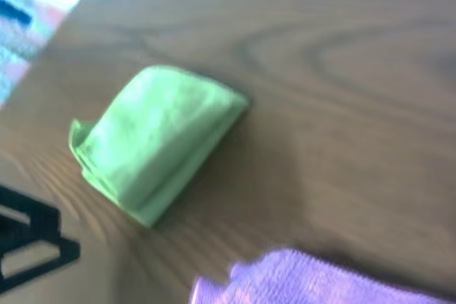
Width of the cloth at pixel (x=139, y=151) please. About 14.7 centimetres across.
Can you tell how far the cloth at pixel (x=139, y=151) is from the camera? Estimated at 36.0 centimetres.
